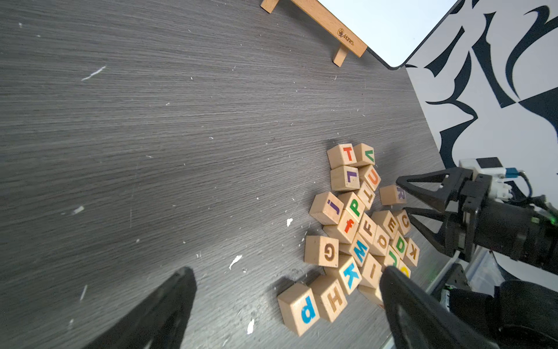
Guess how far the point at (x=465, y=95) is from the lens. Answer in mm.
Approximately 540 mm.
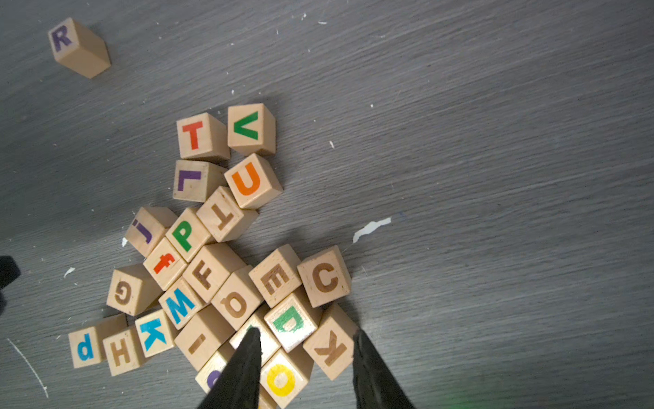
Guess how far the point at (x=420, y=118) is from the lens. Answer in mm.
Approximately 180 mm.
